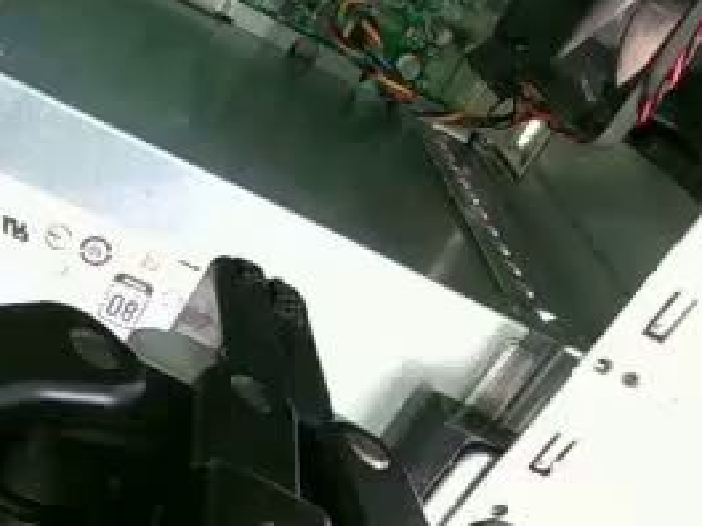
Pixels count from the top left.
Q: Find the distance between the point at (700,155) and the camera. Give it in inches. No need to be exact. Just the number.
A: 9
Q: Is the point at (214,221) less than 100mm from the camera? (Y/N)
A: N
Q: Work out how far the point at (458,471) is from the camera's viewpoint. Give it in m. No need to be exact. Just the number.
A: 0.23
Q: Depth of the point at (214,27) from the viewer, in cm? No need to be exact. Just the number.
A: 33
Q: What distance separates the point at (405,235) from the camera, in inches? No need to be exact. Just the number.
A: 10
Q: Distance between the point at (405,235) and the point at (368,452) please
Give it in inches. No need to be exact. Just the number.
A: 5
